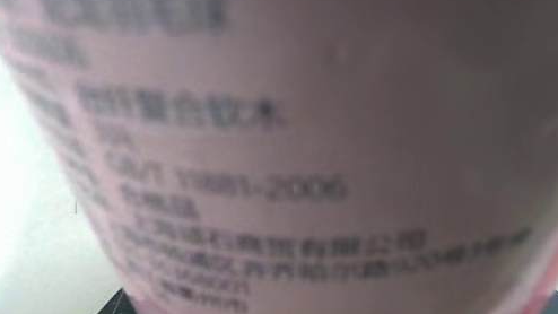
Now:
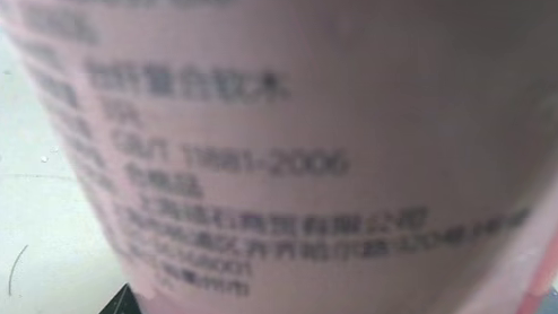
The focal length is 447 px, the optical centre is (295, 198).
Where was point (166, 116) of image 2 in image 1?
moved
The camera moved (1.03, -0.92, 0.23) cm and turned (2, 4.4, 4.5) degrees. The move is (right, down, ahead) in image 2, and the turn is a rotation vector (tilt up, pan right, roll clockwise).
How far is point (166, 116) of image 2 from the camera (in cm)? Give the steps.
Match in image 1: it moved, so can't triangulate
Depth by eye ≈ 4.0 cm
